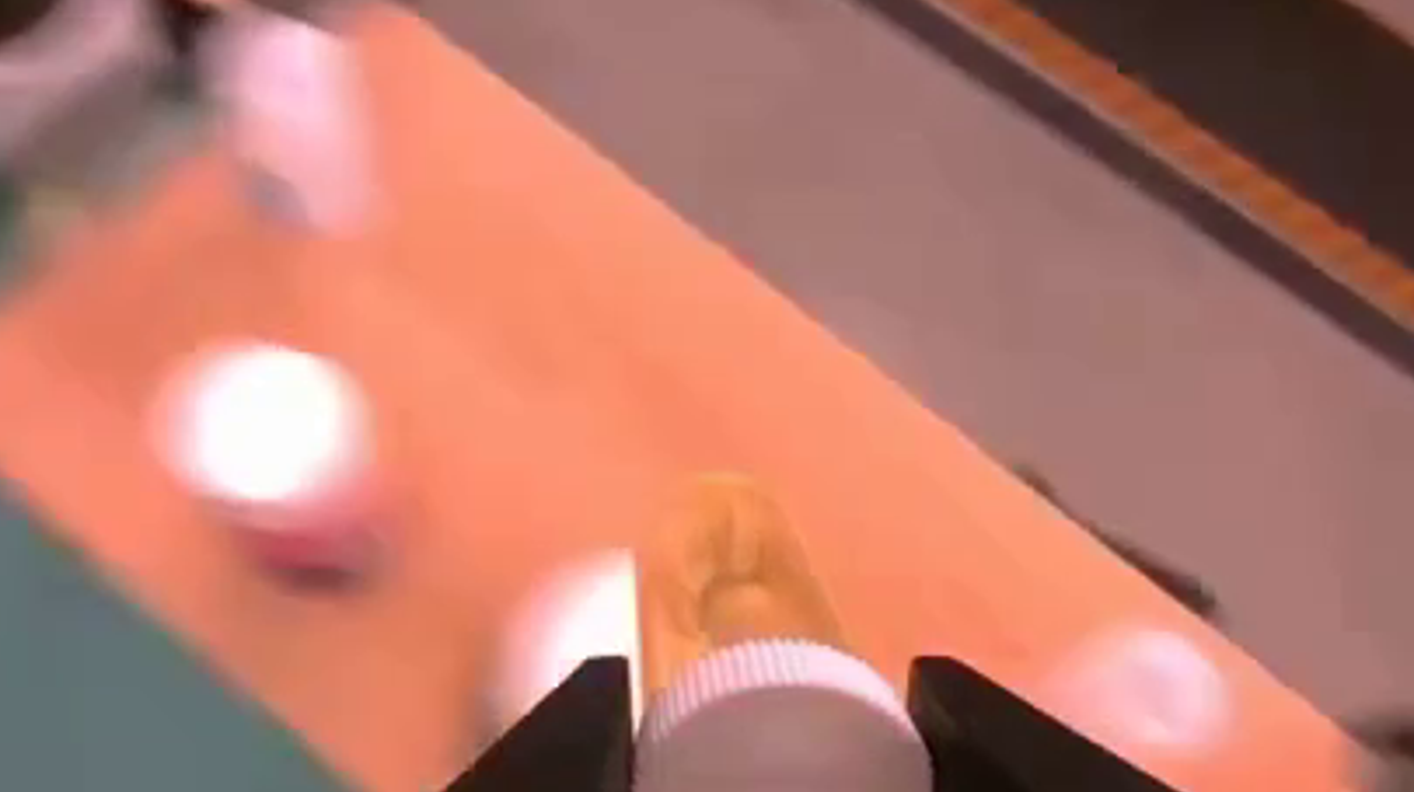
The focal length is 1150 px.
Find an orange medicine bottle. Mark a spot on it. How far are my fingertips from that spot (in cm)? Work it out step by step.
Where the fingertips would meet: at (802, 727), depth ~ 10.9 cm
Orange medicine bottle: at (780, 744), depth ~ 8.9 cm
Ahead = object depth - fingertip depth = 8.9 - 10.9 = -2.0 cm
Right of the fingertips ~ -0.4 cm
Down from the fingertips ~ -0.2 cm
Distance = sqrt(ahead**2 + right**2 + down**2) = sqrt((-2.0)**2 + (-0.4)**2 + (-0.2)**2) = 2.0 cm
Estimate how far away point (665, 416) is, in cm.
34.2
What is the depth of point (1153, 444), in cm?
153.6
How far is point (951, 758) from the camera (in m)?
0.09
